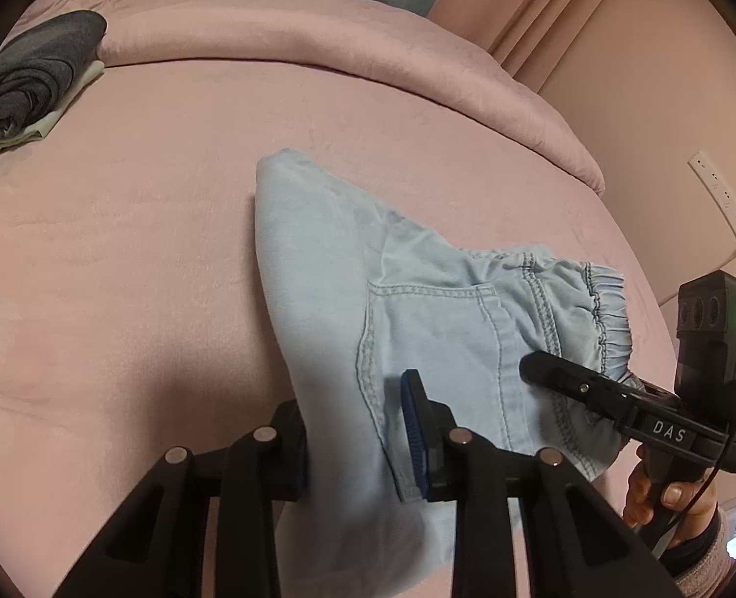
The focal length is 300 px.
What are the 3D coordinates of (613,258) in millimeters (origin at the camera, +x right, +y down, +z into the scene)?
(482, -80, 441)

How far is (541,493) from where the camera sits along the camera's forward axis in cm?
5.3

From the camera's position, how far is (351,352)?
0.116m

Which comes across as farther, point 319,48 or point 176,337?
point 319,48

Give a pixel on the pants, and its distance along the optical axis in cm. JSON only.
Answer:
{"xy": [418, 296], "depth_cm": 16.1}

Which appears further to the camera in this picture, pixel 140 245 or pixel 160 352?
pixel 140 245

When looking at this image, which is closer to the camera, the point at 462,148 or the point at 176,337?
the point at 176,337

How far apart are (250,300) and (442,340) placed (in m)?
0.104

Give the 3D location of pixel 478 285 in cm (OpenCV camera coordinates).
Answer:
(6.8, -0.8, 17.6)

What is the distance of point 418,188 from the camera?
0.890ft

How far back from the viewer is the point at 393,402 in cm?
12.1

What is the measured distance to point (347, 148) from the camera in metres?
0.264

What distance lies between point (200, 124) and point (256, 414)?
252 millimetres

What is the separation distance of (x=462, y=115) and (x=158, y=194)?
0.508 metres

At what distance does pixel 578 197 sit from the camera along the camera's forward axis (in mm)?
522

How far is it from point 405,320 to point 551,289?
0.100m

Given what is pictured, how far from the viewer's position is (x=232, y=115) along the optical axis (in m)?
0.232

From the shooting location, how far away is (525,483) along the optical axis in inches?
2.41
